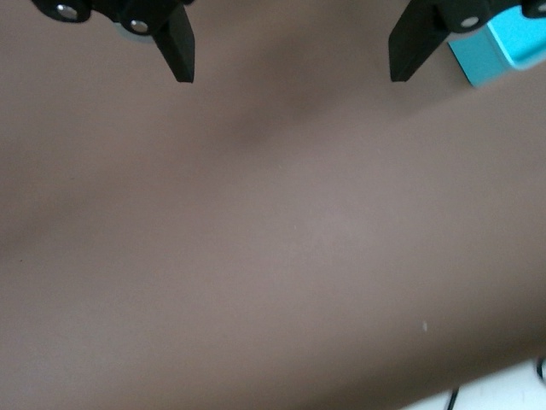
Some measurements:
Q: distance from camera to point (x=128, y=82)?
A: approximately 526mm
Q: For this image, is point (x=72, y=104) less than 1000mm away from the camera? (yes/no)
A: yes
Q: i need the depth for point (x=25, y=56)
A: approximately 550mm
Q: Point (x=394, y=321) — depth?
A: approximately 474mm
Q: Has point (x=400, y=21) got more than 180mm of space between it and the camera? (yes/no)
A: no
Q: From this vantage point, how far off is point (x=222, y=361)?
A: approximately 507mm
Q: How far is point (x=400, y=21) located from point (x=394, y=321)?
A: approximately 437mm
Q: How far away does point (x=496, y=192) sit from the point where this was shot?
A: approximately 457mm
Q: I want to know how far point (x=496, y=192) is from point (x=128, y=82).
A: approximately 575mm
